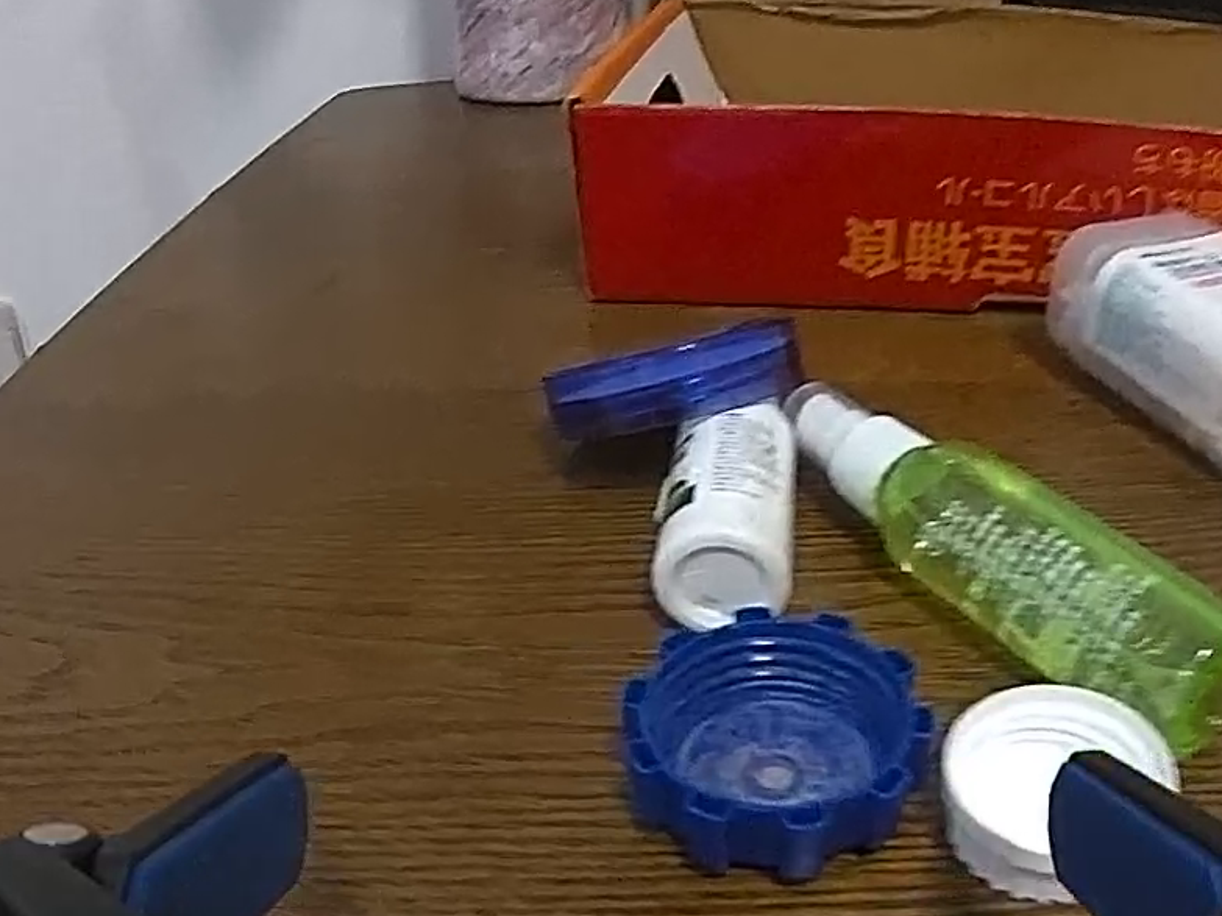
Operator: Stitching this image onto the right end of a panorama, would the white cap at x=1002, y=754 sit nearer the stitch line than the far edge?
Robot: no
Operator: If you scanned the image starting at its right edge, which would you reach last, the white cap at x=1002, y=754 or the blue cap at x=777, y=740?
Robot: the blue cap
